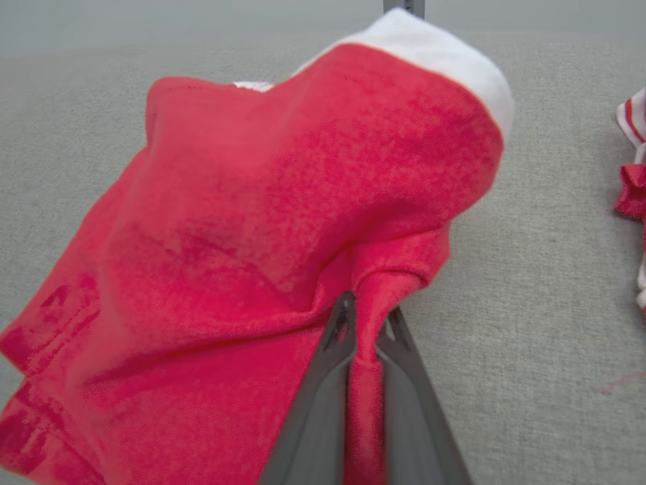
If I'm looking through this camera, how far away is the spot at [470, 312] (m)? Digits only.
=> 0.137
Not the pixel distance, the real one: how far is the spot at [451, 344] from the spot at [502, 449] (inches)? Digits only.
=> 1.6
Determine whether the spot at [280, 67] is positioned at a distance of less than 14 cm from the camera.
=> No
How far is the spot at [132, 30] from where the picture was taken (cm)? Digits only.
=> 72.9
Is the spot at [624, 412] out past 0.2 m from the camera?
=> No
